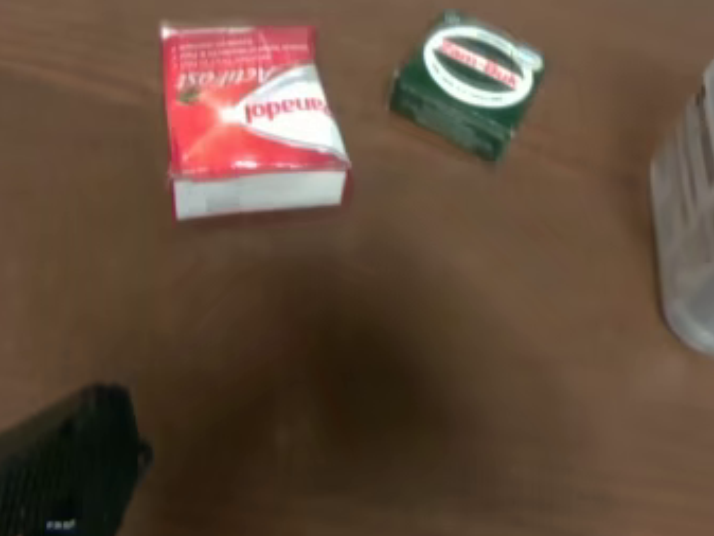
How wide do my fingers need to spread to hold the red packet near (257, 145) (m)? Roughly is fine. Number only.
0.06
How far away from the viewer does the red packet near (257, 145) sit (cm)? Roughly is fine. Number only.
27
